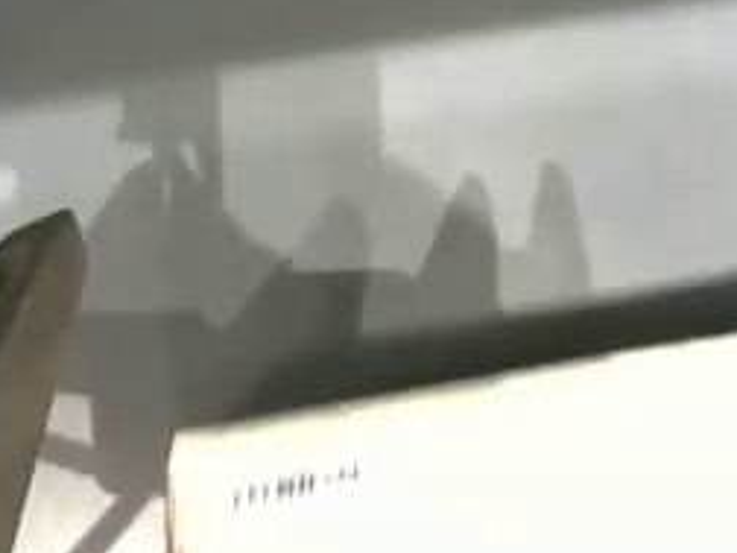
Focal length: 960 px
distance from camera to point x=217, y=226?
24.0 centimetres
Is point x=343, y=124 less than 20 centimetres away from where the picture was taken? Yes or no?
no
Are the camera and point x=144, y=226 separated by more than 20 centimetres? Yes or no?
yes
What is the direct line distance between point x=577, y=77 and point x=601, y=279?
5.8 centimetres
Depth of point x=601, y=279 from the viewer?
25.2 centimetres
